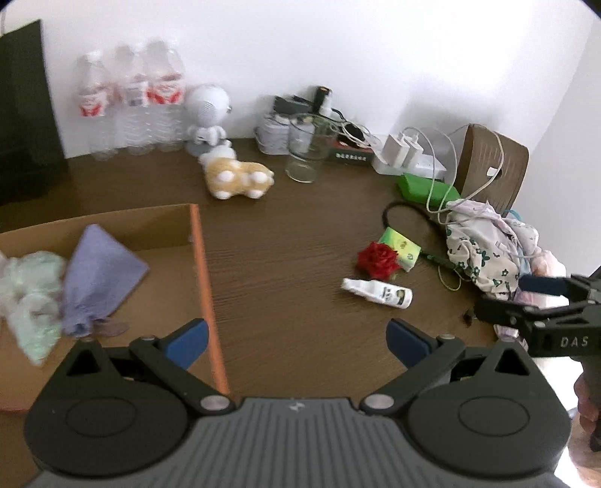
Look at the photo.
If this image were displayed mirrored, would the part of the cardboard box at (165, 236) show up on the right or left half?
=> right
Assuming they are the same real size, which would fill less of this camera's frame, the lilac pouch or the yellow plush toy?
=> the yellow plush toy
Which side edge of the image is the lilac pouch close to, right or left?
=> left
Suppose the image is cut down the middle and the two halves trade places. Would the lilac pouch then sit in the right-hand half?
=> yes
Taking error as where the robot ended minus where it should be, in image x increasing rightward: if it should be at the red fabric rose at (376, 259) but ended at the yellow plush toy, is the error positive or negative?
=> negative
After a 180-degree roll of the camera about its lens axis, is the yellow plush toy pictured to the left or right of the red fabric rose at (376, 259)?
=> right
